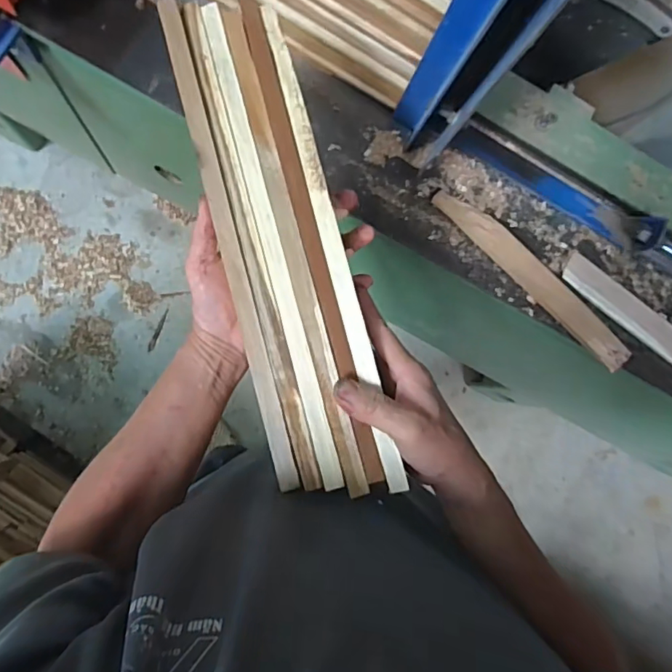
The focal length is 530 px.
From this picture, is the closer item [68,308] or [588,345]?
[588,345]

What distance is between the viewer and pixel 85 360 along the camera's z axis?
55.05 inches

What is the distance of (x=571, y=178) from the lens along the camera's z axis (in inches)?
29.12

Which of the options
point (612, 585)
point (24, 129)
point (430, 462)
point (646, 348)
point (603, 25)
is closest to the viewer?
point (430, 462)

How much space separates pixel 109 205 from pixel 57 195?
0.136 m

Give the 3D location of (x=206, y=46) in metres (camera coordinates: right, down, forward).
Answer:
(-0.110, -0.247, 0.443)

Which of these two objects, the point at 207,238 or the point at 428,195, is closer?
the point at 207,238

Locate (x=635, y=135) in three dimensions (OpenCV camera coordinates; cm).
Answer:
(53.5, -35.9, 94.5)

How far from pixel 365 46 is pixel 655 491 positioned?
1.581 meters

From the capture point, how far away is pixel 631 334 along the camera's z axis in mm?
755

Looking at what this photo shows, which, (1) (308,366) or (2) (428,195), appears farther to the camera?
(2) (428,195)

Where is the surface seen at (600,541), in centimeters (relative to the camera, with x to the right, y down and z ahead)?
(81.6, 63.4, 165.9)

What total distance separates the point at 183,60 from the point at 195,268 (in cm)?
17.5

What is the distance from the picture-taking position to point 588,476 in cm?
161.6

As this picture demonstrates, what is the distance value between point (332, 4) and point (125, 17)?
288mm

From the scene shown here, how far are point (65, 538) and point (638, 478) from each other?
65.01 inches

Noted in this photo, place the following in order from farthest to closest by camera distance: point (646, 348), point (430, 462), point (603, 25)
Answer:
point (646, 348)
point (603, 25)
point (430, 462)

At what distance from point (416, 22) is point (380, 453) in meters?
0.434

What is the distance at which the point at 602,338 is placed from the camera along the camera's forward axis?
0.738 meters

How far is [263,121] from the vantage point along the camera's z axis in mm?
437

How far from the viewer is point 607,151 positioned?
73.9cm

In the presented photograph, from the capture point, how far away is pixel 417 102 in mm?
646

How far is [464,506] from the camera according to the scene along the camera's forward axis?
1.367ft
